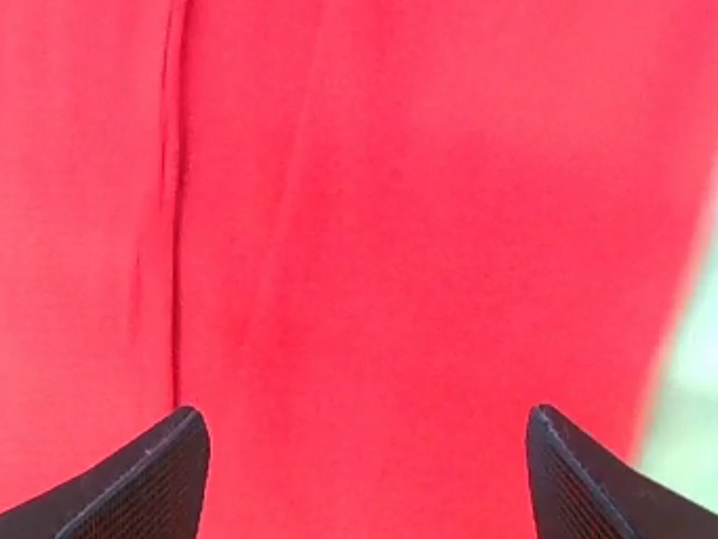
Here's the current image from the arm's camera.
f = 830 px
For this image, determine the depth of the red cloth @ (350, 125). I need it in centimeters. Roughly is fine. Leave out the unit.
23
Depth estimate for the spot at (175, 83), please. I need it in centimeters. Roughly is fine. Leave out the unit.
25
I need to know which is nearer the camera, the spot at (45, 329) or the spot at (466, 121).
spot at (466, 121)
